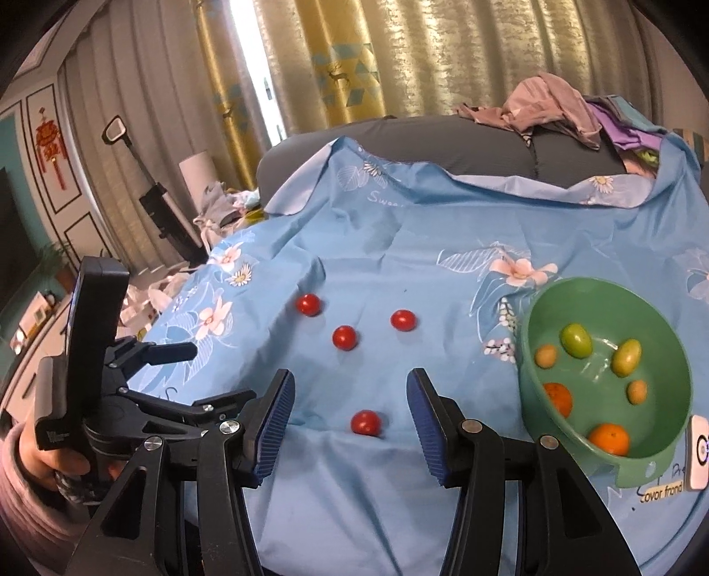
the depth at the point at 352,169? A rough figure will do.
Approx. 615 mm
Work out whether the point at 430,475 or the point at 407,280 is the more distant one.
The point at 407,280
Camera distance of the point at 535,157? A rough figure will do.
Approx. 476 mm
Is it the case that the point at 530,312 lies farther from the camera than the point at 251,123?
No
